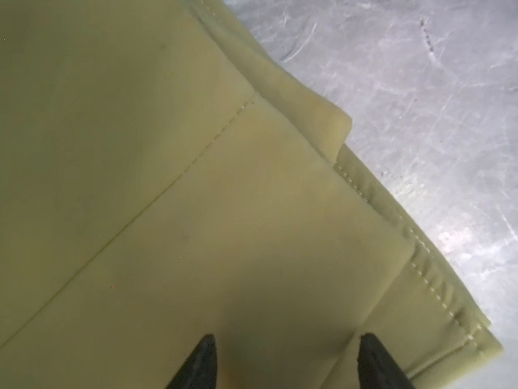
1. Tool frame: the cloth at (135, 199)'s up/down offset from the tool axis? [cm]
up 3.5 cm
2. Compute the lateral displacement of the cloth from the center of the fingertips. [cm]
left 5.7 cm
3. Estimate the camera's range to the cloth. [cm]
~10.8 cm
